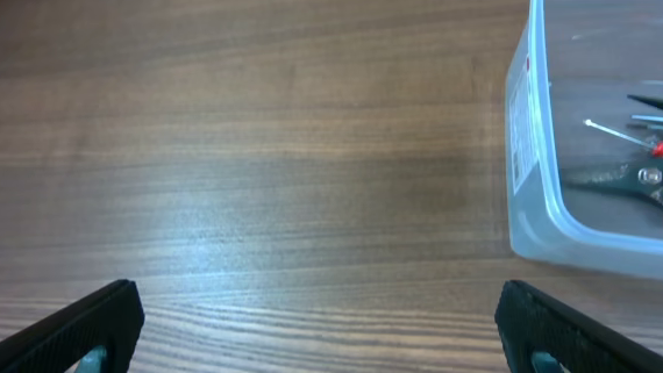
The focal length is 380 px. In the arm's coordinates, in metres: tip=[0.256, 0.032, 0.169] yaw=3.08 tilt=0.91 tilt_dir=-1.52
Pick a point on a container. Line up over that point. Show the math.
Container: pixel (605, 49)
Where the gripper would land: (357, 328)
Offset right in the picture ≈ 0.223 m
Offset up in the picture ≈ 0.225 m
Picture right, in the arm's axes = (cos(yaw), sin(yaw)) = (cos(3.08), sin(3.08)) = (-0.998, 0.062)
Picture up, in the arm's axes = (-sin(yaw), cos(yaw)) = (-0.062, -0.998)
Move = offset right * picture right + offset up * picture up = 0.223 * (-0.998, 0.062) + 0.225 * (-0.062, -0.998) = (-0.237, -0.211) m
Goal = tip + move = (0.256, 0.032) + (-0.237, -0.211) = (0.019, -0.179) m
Distance to move = sqrt((-0.237)^2 + (-0.211)^2) = 0.317 m
Already lined up (within 0.02 m)? 0.317 >= 0.02, so no
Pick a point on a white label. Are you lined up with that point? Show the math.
White label: pixel (525, 157)
Where the gripper would land: (357, 328)
Offset right in the picture ≈ 0.113 m
Offset up in the picture ≈ 0.099 m
Picture right, in the arm's axes = (cos(yaw), sin(yaw)) = (cos(3.08), sin(3.08)) = (-0.998, 0.062)
Picture up, in the arm's axes = (-sin(yaw), cos(yaw)) = (-0.062, -0.998)
Move = offset right * picture right + offset up * picture up = 0.113 * (-0.998, 0.062) + 0.099 * (-0.062, -0.998) = (-0.119, -0.092) m
Goal = tip + move = (0.256, 0.032) + (-0.119, -0.092) = (0.137, -0.060) m
Distance to move = sqrt((-0.119)^2 + (-0.092)^2) = 0.150 m
Lined up (within 0.02 m)? 0.150 >= 0.02, so no
